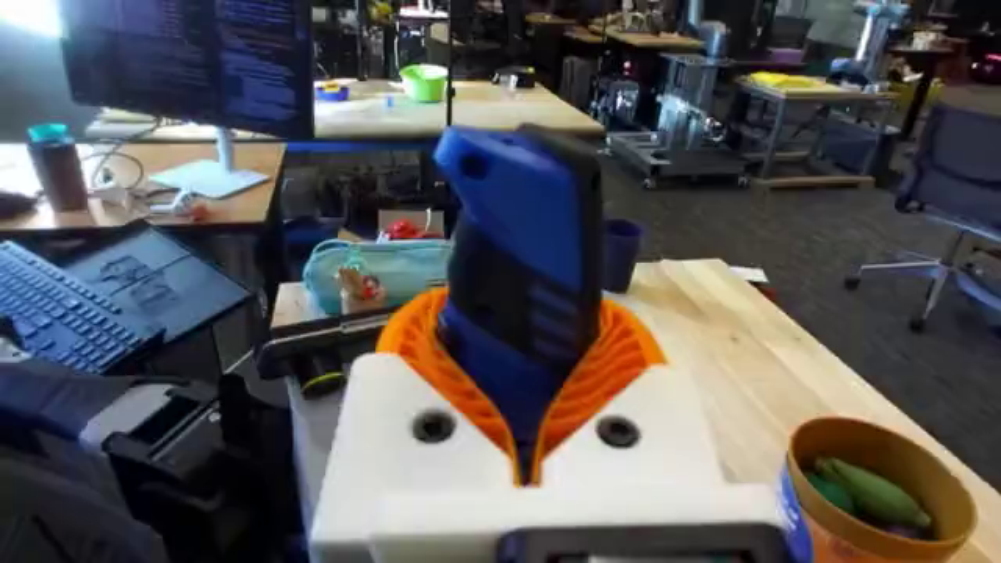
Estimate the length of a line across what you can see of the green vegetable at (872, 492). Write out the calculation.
Actual size: about 3.4 cm
Edges: (863, 511), (880, 478)
Apparent size = sqrt((880 - 863)^2 + (511 - 478)^2) = 37 px
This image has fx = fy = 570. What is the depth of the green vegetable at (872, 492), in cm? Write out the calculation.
Distance from the camera = focal length * actual size / apparent size = 570 * 3.4 / 37 = 52.4 cm
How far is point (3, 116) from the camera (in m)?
1.939
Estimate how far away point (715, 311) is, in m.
0.925
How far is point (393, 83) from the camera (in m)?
2.913
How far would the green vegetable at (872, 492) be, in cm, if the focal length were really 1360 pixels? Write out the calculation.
Distance from the camera = focal length * actual size / apparent size = 1360 * 3.4 / 37 = 125.0 cm
